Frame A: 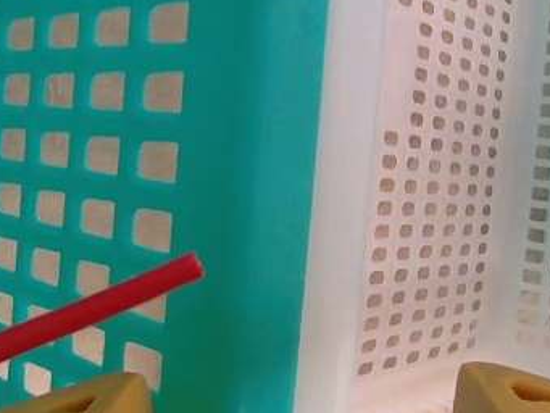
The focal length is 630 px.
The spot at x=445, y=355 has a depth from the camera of 30.4 cm.
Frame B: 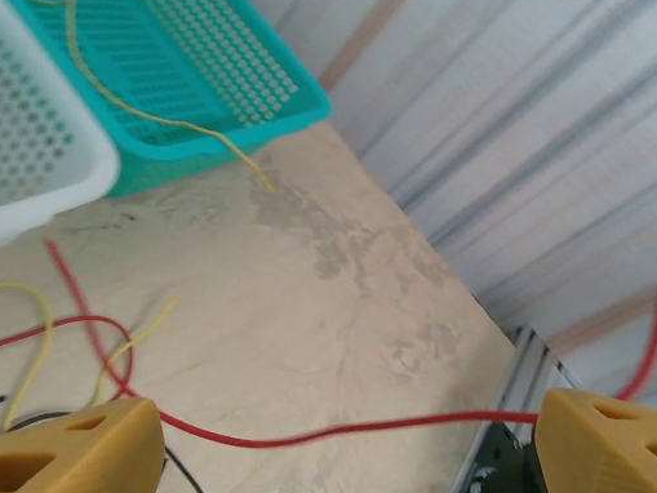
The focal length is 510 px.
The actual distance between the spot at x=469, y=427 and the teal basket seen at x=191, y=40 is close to 53.4 cm.
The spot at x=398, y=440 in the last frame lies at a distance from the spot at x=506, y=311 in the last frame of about 35.0 cm.
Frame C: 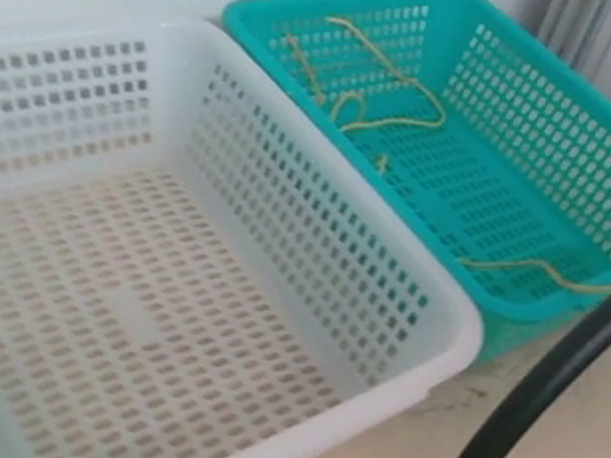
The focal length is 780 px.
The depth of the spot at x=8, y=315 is 48.6 cm.
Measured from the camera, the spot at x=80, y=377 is 46.3 cm away.
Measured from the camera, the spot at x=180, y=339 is 49.5 cm away.
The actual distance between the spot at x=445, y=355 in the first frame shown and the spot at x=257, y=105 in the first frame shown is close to 25.1 cm.
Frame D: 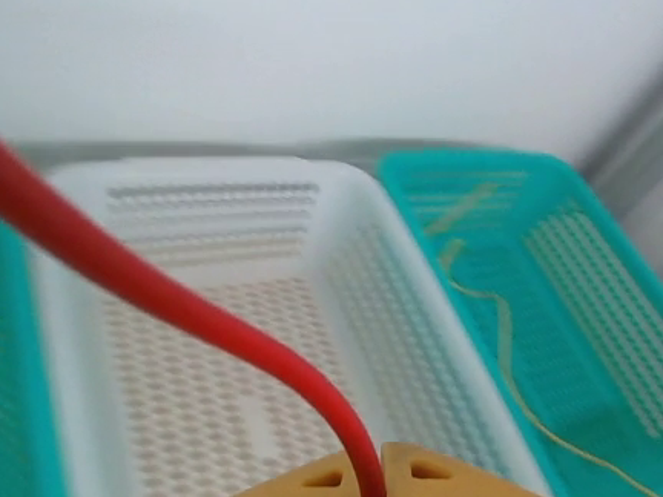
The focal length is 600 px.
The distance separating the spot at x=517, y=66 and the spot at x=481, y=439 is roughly 43.7 cm.
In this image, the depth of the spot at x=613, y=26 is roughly 66.2 cm.
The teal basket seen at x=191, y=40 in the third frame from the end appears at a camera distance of 57.7 cm.
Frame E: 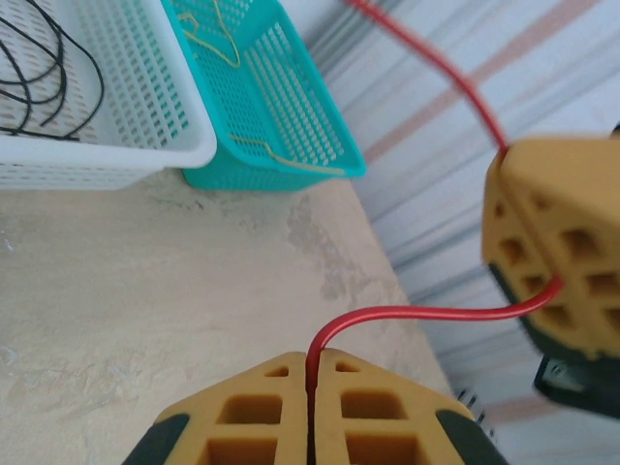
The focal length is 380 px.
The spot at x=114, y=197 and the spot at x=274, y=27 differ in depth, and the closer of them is the spot at x=114, y=197.
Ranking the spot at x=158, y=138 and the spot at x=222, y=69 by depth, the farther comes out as the spot at x=222, y=69.
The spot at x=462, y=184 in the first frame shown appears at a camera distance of 28.9 cm.
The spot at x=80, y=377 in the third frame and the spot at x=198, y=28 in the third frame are 26.2 cm apart.
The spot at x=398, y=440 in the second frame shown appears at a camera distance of 47.6 cm.
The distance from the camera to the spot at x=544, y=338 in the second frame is 73.4 cm.
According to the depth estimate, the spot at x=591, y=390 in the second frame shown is 72.4 cm from the camera.
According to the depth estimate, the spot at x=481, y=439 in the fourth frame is 40.7 cm from the camera.
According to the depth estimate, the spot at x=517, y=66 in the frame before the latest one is 66.3 cm from the camera.
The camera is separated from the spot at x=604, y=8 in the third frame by 85.7 cm.
